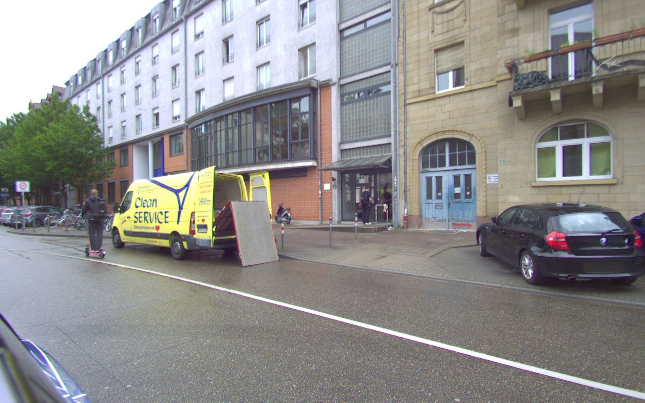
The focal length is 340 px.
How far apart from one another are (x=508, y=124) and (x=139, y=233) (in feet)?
42.8

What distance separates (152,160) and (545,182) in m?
30.8

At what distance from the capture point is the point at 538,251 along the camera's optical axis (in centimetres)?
599

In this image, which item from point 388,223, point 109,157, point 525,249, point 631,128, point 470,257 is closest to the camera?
point 525,249

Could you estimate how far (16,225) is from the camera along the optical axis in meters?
20.6

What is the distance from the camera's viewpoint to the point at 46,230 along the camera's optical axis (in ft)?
69.4

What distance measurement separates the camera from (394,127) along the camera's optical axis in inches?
579

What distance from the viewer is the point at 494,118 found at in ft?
40.6

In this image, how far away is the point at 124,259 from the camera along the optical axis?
32.3 feet

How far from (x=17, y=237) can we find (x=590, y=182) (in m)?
25.4

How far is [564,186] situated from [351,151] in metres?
8.94

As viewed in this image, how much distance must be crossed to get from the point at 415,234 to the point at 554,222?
24.2 ft

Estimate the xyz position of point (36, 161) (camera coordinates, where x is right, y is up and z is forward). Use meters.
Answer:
(-29.55, 3.98, 35.19)

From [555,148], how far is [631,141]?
1925 mm

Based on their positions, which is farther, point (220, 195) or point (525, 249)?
point (220, 195)

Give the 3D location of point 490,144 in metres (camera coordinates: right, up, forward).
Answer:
(6.41, 2.02, 12.45)

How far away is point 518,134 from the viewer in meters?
11.5

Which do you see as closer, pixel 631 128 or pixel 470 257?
pixel 470 257

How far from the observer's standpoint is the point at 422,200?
14425mm

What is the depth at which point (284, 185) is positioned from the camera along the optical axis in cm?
1944

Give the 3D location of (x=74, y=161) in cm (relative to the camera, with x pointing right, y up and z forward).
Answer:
(-2286, 354, 3150)

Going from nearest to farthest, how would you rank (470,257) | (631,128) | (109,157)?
(470,257) < (631,128) < (109,157)
